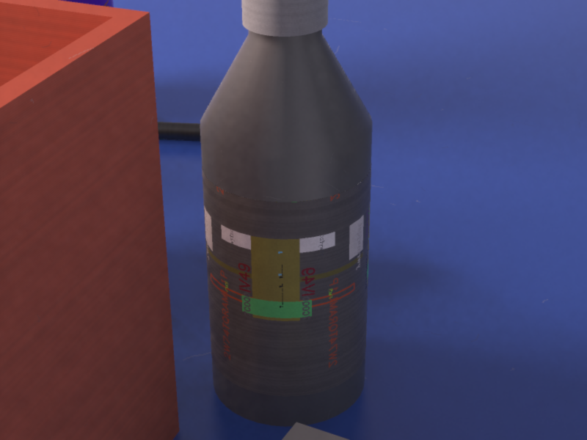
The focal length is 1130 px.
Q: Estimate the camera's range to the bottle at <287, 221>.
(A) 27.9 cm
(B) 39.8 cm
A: B
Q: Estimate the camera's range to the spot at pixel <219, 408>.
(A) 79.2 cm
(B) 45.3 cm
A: B
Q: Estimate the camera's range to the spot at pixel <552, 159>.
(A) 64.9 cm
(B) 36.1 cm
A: A
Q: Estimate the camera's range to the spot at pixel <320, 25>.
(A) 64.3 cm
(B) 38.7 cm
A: B
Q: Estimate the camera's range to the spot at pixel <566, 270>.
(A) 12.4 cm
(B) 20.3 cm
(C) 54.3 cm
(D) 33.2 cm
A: C
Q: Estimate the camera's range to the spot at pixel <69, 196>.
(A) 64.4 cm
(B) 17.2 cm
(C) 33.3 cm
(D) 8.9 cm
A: C
